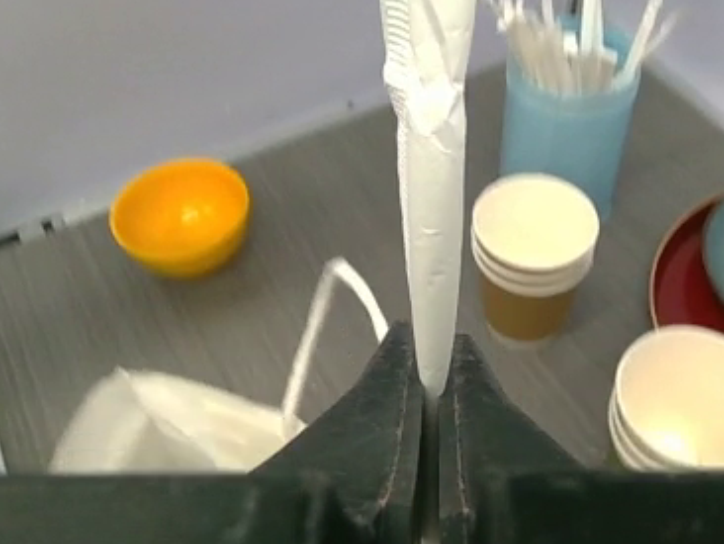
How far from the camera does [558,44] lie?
514 mm

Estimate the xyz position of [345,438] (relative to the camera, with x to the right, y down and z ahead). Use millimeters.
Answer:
(-2, 19, 92)

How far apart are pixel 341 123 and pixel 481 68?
22.2 centimetres

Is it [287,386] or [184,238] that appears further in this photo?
[184,238]

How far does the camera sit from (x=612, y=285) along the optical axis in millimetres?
635

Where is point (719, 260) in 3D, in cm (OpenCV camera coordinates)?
(29.5, -1.0, 61.2)

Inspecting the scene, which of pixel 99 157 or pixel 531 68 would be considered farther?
pixel 99 157

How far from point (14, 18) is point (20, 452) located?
0.348 m

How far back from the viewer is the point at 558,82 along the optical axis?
0.551m

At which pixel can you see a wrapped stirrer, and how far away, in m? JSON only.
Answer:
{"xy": [428, 123], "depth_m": 0.089}

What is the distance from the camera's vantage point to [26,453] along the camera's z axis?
585mm

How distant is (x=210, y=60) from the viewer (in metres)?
0.765

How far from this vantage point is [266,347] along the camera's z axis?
0.627 meters

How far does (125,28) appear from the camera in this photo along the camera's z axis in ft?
2.322

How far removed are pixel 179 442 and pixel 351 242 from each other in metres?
0.383

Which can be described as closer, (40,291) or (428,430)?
(428,430)

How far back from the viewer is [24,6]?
65.9cm

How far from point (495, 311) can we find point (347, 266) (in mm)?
136
